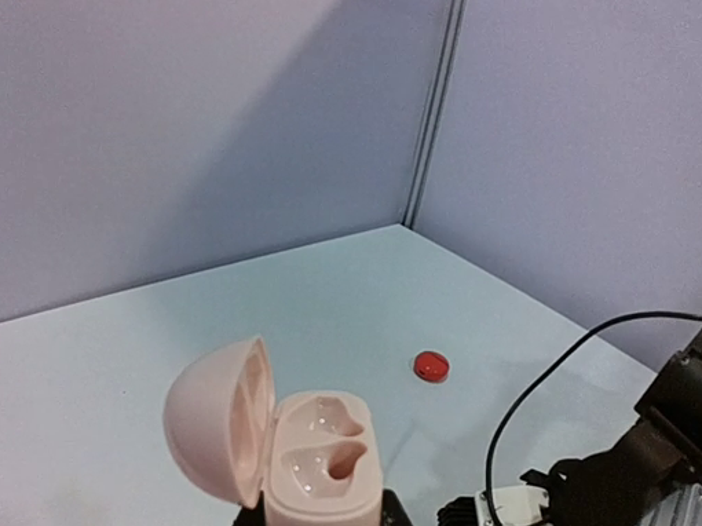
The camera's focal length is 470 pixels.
From the lens, point (x=102, y=2) is about 17.7 inches away.
As far as I can tell, point (x=237, y=193) is 29.4 inches from the camera.
Between point (x=266, y=6) and point (x=617, y=179), the greater distance from the camera belongs to point (x=617, y=179).
The estimated depth of point (x=483, y=109) from the camera is 37.5 inches.
In the real scene, point (x=552, y=229) and point (x=483, y=109) are separated by 11.5 inches, point to point.
Point (x=552, y=229) appears at a camera distance of 35.6 inches.
The depth of point (x=607, y=335) is 33.9 inches.
